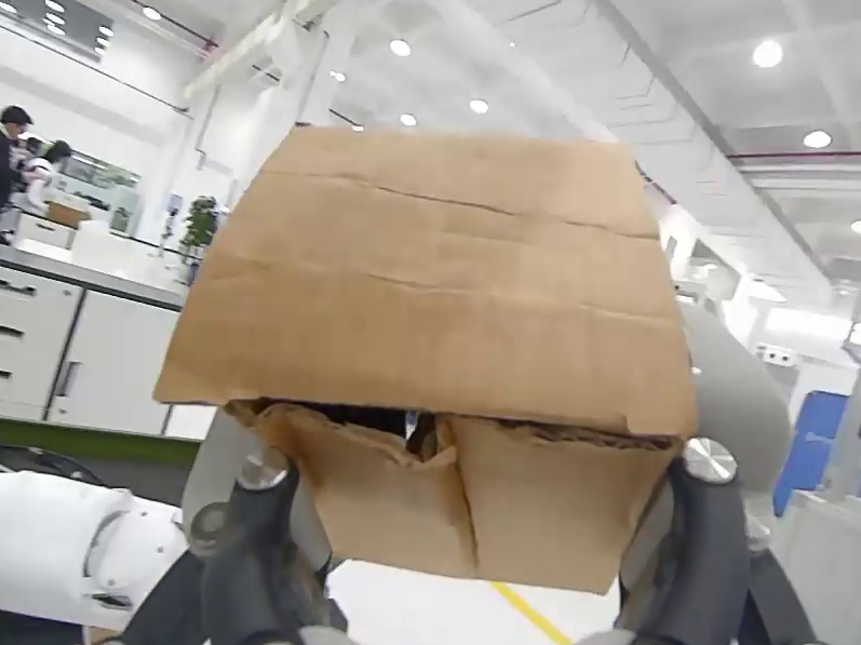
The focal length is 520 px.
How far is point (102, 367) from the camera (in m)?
1.681
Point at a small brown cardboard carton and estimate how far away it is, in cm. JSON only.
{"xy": [488, 284], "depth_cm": 8.7}
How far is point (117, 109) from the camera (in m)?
6.720
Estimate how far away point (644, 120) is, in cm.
607.1
